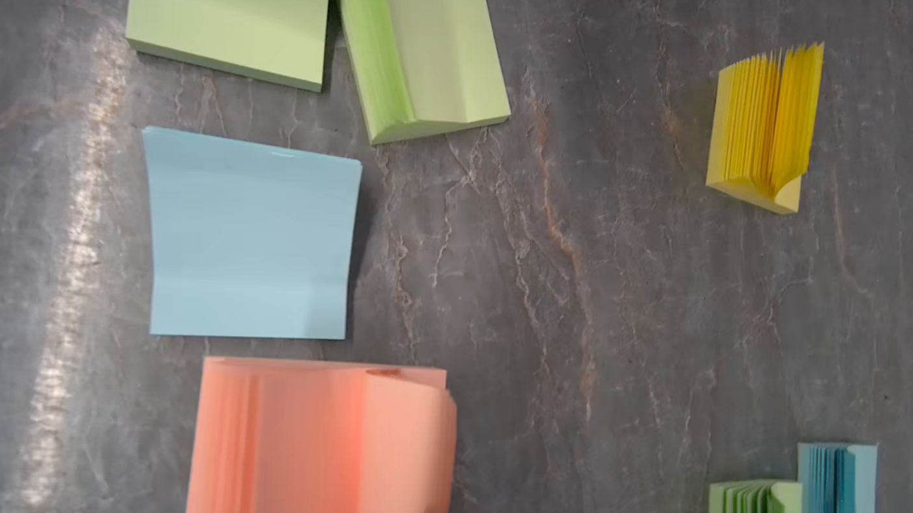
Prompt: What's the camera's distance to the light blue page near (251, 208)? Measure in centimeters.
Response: Depth: 17.7 cm.

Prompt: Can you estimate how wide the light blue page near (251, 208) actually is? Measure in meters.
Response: That'd be about 0.078 m.

